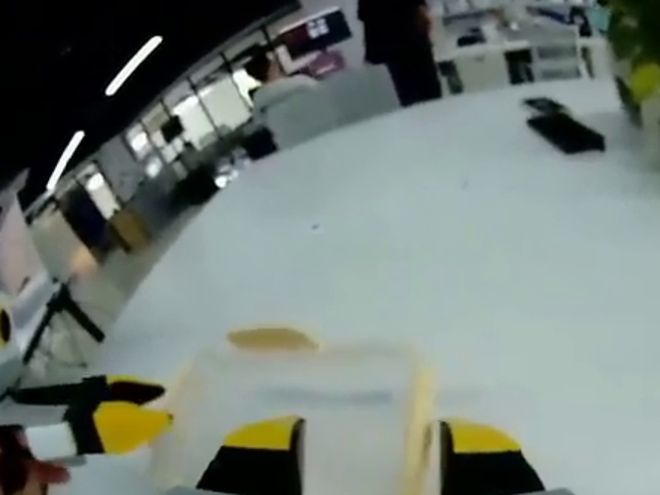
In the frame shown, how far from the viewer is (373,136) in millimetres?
708

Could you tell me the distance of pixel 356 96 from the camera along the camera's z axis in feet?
3.111

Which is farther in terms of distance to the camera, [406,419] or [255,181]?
[255,181]

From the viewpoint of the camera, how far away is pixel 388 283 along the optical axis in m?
0.290

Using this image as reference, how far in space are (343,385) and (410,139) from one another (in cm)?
50.7

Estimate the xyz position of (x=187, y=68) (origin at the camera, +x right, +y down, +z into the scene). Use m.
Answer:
(-2.508, -3.131, 4.472)

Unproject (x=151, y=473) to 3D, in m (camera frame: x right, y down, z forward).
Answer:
(-0.187, 0.212, 0.219)

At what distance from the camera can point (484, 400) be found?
16.4cm

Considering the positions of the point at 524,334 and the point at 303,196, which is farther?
the point at 303,196

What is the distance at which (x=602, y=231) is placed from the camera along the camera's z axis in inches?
8.47

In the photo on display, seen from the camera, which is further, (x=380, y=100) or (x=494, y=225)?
(x=380, y=100)

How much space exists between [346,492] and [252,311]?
23.4 cm

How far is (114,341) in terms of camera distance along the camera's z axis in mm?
497

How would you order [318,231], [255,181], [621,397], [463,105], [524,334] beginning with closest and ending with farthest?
[621,397] → [524,334] → [318,231] → [463,105] → [255,181]

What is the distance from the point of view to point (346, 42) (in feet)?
8.569

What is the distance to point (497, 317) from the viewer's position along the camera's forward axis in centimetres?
20.7

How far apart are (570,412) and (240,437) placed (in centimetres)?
17.9

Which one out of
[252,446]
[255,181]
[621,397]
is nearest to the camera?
[252,446]

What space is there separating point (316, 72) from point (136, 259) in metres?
3.388

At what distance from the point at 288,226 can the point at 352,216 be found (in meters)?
0.114

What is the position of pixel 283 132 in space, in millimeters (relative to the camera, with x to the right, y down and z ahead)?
(-166, -401, 1050)

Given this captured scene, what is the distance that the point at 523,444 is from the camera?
13.0cm

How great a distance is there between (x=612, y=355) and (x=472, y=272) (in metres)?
0.139
